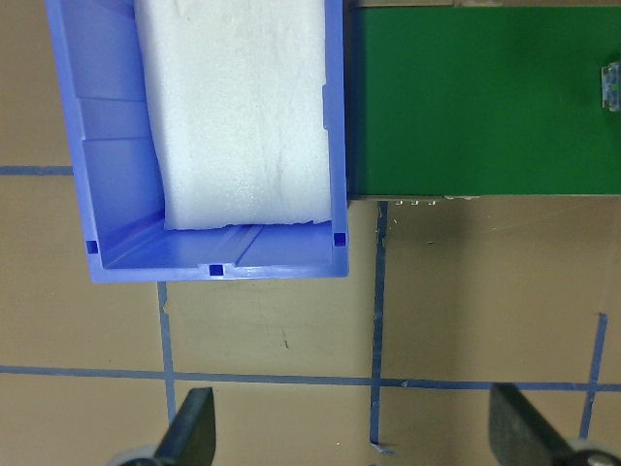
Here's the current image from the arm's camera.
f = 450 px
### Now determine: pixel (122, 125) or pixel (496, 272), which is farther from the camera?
pixel (496, 272)

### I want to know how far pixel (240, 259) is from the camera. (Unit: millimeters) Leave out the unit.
353

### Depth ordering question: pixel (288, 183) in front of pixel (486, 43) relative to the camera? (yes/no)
No

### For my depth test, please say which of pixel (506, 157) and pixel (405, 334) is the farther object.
pixel (405, 334)

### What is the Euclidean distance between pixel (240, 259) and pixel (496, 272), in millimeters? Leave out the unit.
276

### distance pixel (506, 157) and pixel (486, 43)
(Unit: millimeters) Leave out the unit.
93

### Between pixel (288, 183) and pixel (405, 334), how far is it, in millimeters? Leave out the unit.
211

